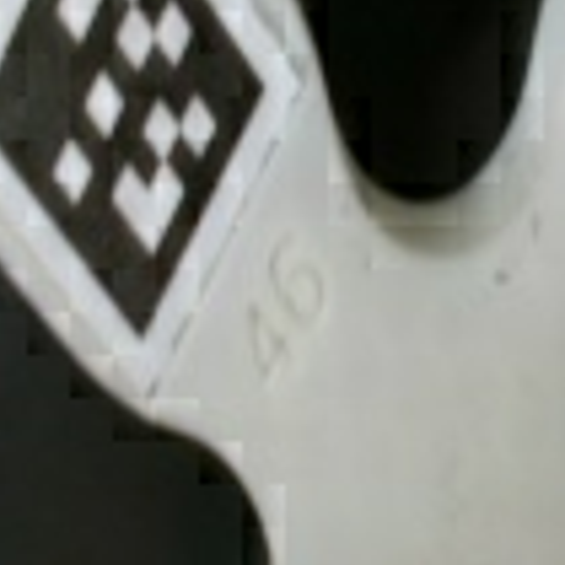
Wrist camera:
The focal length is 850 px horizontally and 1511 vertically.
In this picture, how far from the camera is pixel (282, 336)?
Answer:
approximately 87 mm
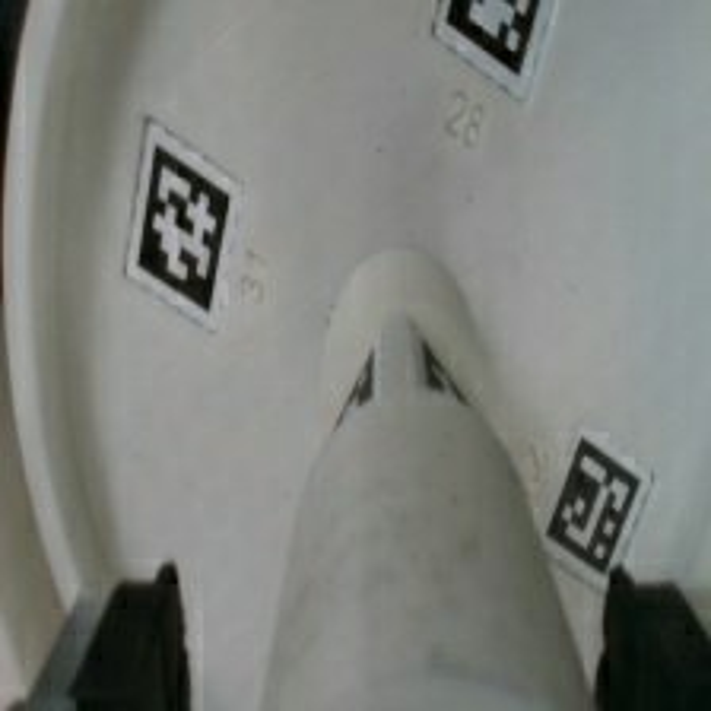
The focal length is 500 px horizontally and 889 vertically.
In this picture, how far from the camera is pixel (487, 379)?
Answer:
approximately 140 mm
